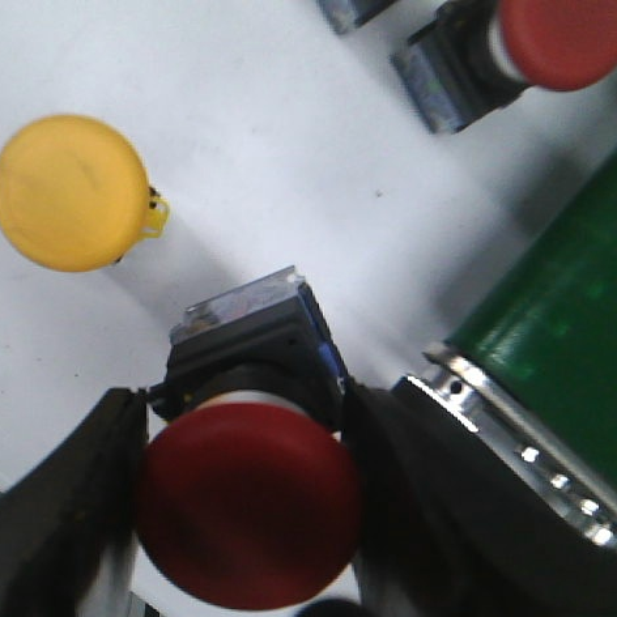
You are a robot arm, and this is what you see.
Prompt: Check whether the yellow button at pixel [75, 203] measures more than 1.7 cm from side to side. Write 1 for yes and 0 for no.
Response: 1

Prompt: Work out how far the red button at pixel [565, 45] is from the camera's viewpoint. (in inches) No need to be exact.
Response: I'd say 7 in.

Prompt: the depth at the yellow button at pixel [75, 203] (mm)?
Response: Depth: 161 mm.

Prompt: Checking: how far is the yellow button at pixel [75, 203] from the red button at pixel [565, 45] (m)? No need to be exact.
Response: I get 0.13 m.

